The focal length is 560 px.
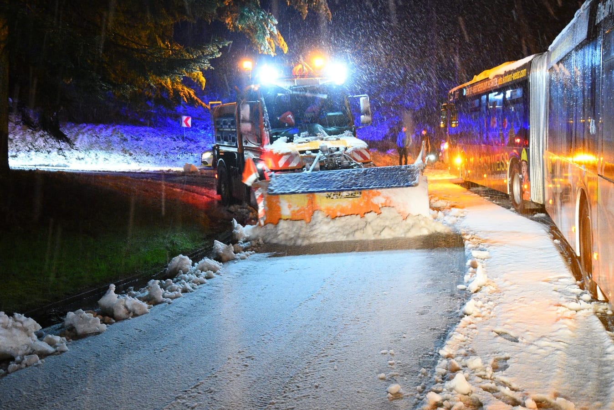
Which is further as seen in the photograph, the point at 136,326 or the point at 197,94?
the point at 197,94

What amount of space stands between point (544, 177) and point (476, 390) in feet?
24.3

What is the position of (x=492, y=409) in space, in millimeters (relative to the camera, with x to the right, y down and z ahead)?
(1208, 1334, 3674)

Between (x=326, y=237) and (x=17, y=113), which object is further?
(x=17, y=113)

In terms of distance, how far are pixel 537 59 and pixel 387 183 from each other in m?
4.11

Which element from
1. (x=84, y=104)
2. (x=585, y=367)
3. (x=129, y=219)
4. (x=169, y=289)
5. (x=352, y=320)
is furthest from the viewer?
(x=84, y=104)

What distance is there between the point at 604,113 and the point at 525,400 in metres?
2.77

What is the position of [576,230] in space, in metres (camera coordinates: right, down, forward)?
(3.33, 0.32, 6.94)

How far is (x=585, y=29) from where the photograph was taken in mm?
6195

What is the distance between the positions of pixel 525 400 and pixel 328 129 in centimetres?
982

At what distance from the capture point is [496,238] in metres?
9.29

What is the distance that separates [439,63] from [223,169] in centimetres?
2695

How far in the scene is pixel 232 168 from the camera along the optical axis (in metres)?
15.5

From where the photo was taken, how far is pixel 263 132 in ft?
40.4

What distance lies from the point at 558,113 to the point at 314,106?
19.8 feet

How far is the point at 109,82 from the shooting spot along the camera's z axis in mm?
11523

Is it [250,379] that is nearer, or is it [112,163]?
[250,379]

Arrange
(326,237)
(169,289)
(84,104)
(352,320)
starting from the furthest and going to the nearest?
(84,104)
(326,237)
(169,289)
(352,320)

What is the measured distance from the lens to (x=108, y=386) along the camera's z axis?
4.52 m

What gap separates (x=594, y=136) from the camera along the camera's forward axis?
549 cm

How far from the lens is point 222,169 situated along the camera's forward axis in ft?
53.4

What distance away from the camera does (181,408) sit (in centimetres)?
405

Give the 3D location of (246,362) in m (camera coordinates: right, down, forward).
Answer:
(-0.52, 1.35, 4.81)
